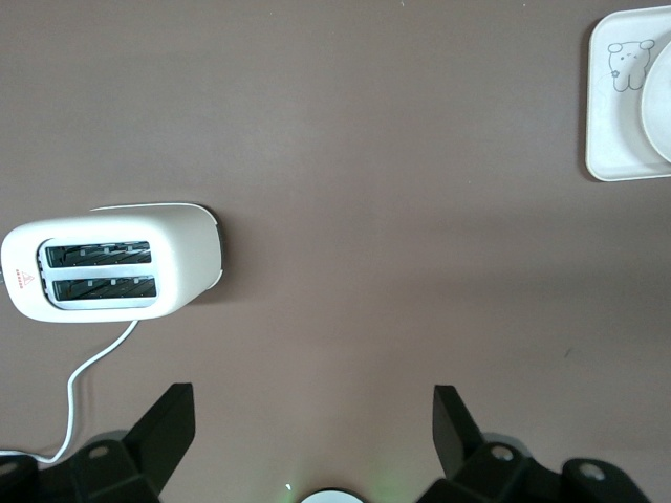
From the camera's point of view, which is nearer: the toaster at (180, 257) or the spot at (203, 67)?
the toaster at (180, 257)
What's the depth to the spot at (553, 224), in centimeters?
around 60.3 centimeters
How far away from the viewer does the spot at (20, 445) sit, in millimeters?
around 718 millimeters
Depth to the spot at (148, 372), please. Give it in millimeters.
around 681 millimeters
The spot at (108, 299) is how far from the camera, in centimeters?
around 49.3 centimeters
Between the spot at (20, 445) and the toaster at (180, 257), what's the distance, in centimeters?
around 55.5 centimeters
